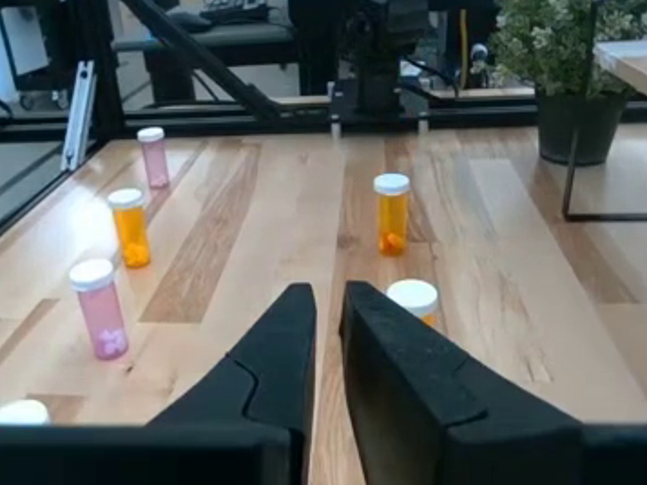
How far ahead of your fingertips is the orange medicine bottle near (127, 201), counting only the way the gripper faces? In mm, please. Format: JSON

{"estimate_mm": 342}

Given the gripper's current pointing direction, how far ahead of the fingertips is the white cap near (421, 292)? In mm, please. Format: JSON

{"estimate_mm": 183}

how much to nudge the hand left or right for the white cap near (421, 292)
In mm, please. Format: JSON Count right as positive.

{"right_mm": 67}

